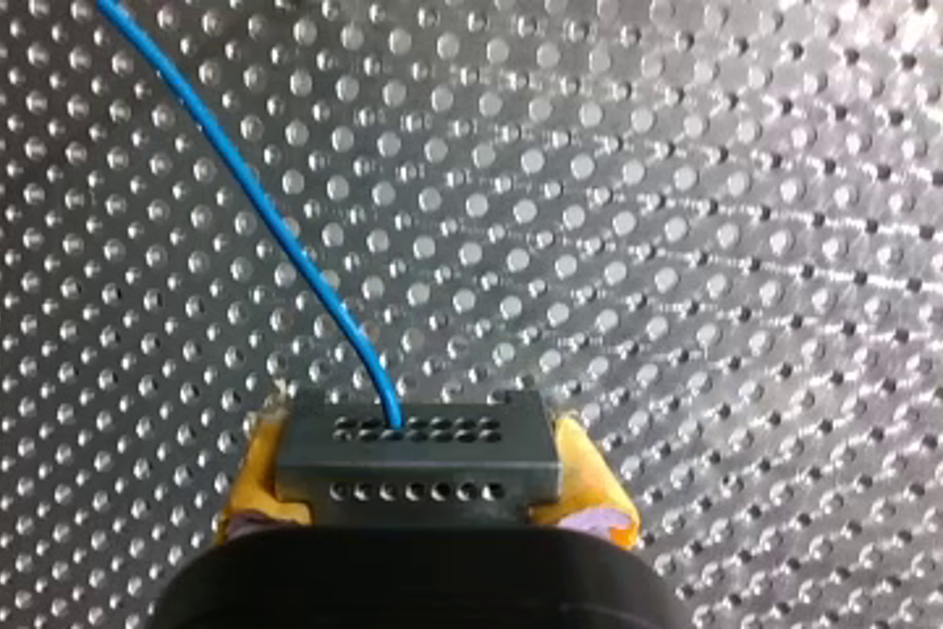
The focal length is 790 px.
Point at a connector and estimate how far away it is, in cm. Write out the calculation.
Position in the image: (417, 459)
Edge pixels: (276, 458), (556, 458)
Size in pixels = 556 - 276 = 280 px
Actual size ≈ 4.3 cm
Distance from the camera = focal length × actual size / size in pixels = 790 × 4.3 / 280 = 12.1 cm
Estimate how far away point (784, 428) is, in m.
0.325
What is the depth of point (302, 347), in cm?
35.5
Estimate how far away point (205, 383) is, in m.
0.363
